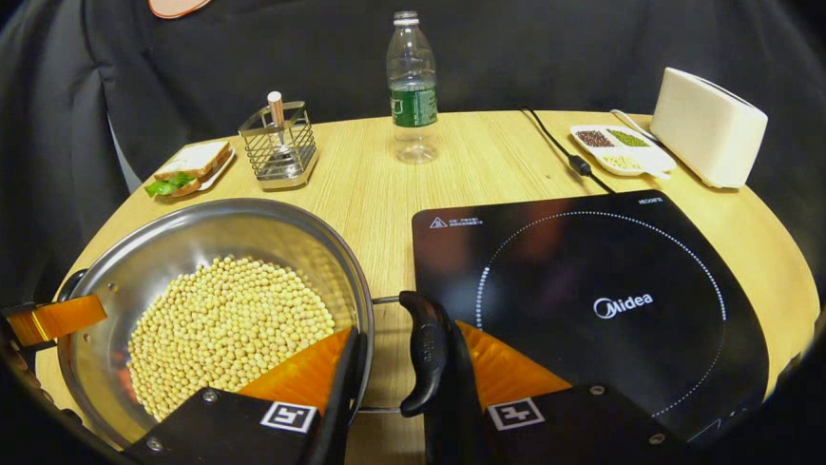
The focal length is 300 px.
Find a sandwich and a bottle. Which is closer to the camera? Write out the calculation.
Sandwich: pixel (200, 159), depth ~ 43.0 cm
Bottle: pixel (411, 57), depth ~ 34.8 cm
Compare the depths: 34.8 < 43.0
Closer: bottle
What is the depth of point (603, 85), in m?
0.59
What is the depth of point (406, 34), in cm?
33.4
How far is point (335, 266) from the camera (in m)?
0.19
